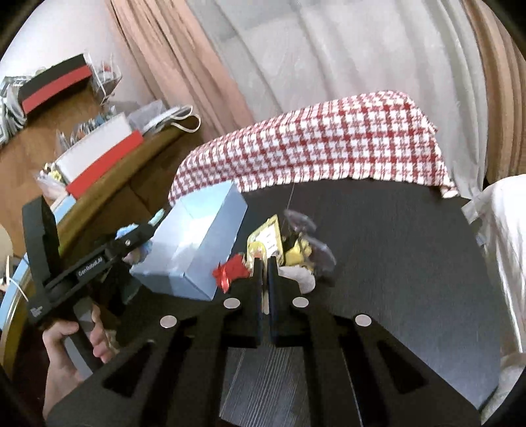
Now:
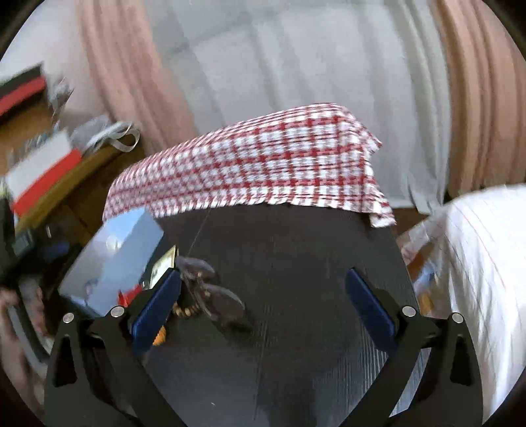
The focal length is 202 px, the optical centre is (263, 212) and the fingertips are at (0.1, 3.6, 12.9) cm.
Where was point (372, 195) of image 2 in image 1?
[442, 171]
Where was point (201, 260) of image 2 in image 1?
[305, 216]
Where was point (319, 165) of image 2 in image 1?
[395, 145]
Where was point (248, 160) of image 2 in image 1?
[333, 138]
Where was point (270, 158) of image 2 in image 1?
[354, 137]
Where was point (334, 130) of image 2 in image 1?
[406, 115]
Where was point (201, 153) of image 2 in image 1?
[289, 131]
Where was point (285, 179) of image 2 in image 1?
[366, 157]
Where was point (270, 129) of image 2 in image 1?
[353, 112]
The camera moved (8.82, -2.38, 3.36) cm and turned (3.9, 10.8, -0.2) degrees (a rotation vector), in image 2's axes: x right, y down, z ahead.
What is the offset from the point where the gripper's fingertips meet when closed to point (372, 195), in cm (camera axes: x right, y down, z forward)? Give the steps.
Match in image 1: (442, 171)
Lens distortion: too large to triangulate
Depth ≈ 22.1 cm
Right of the camera ≈ 13.3 cm
Down from the camera ≈ -2.1 cm
From the fingertips = (right, down, depth) - fingertips = (13.3, -2.1, 22.1) - (0.1, 3.6, 12.9) = (13.2, -5.7, 9.2) cm
Between the fingers? no
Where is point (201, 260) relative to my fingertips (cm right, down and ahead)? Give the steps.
Match in image 1: (305, 216)
Lens distortion: small
Corrected for the turn = (305, 216) rotated by (-3.9, -10.8, 0.2) degrees = (266, 230)
Disparity in x = 266 - 201 = 65 px
Pixels from centre = 266 - 263 = 3 px
Depth = (focal length · move right - pixels from centre · move ahead) / disparity = (202 · 8.82 - 3 · 3.36) / 65 = (1781.64 - 10.08) / 65 = 1771.56 / 65 = 27.3 cm
Right of the camera ≈ -8.8 cm
Down from the camera ≈ 6.9 cm
From the fingertips = (right, down, depth) - fingertips = (-8.8, 6.9, 27.3) - (0.1, 3.6, 12.9) = (-8.9, 3.3, 14.4) cm
Between the fingers? no
